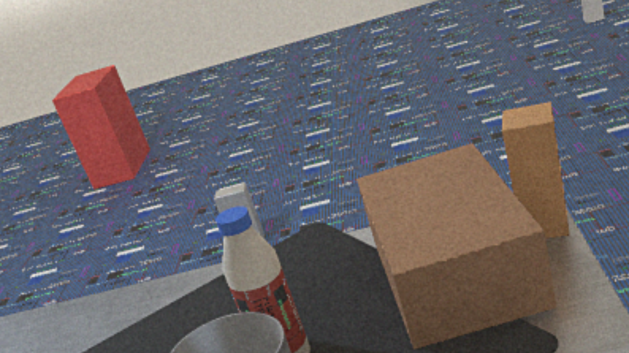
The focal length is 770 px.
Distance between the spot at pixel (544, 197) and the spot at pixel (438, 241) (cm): 15.7
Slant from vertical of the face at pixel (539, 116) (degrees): 88
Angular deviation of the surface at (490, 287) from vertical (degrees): 0
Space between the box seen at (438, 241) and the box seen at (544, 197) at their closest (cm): 1.2
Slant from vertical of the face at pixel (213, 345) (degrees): 3
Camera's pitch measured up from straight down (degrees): 67
